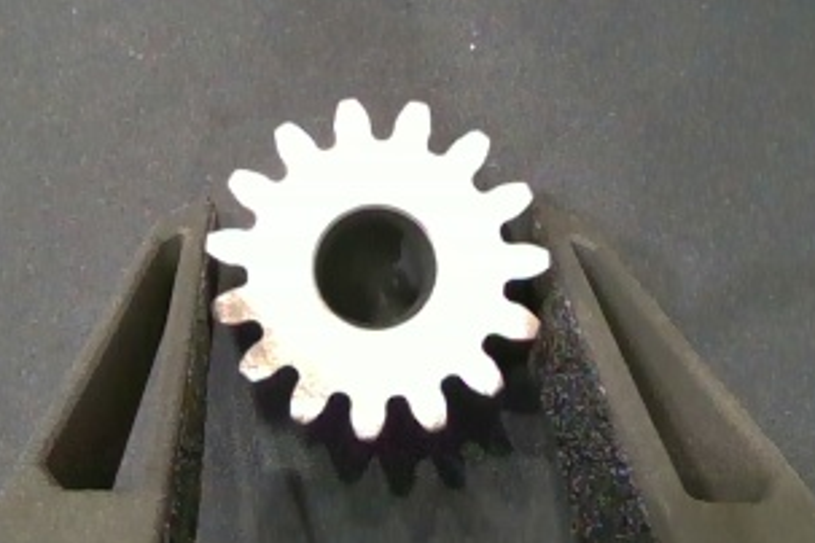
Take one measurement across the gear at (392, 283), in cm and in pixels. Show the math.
Actual span ≈ 3.8 cm
Opposite edges: (285, 176), (498, 389)
Apparent span = sqrt((498 - 285)^2 + (389 - 176)^2) = 301 px
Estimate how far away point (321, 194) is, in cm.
11.3
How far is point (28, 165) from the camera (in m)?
0.136
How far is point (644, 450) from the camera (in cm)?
8.2
